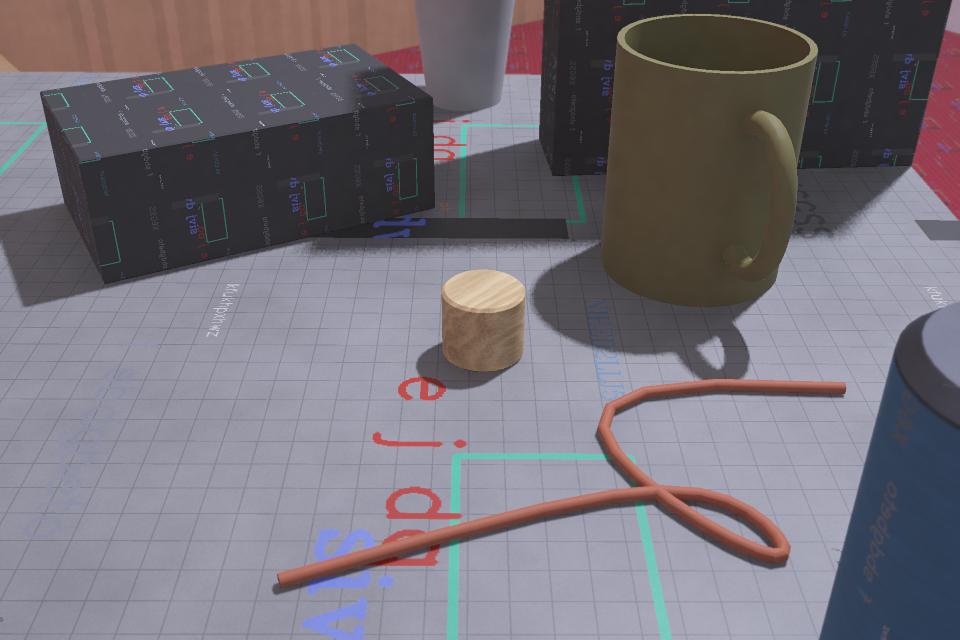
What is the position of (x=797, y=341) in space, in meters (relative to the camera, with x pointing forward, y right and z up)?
(0.444, 0.135, -0.009)

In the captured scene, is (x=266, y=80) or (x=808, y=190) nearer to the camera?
(x=266, y=80)

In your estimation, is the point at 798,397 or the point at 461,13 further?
the point at 461,13

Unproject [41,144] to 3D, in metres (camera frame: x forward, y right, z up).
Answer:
(0.620, -0.260, 0.104)

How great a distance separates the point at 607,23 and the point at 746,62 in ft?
0.294

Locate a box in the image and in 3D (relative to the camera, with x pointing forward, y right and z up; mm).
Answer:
[238, 156], at (482, -111, 75)

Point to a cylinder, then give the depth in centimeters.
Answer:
(483, 320), 40.8 centimeters

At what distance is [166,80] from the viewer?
534 millimetres

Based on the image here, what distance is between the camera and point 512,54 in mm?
3677

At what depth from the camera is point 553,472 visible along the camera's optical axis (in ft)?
1.215

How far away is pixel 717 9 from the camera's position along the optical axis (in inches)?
21.42

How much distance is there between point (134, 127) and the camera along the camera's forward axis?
48.0 centimetres

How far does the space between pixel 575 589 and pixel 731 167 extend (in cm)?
19.7

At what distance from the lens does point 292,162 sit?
49.7cm

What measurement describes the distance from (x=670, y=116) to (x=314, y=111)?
0.173 meters

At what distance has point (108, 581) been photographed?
32.5 cm

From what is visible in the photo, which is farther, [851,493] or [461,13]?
[461,13]

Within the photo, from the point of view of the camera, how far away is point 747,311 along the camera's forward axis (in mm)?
465

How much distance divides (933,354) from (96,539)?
0.263m
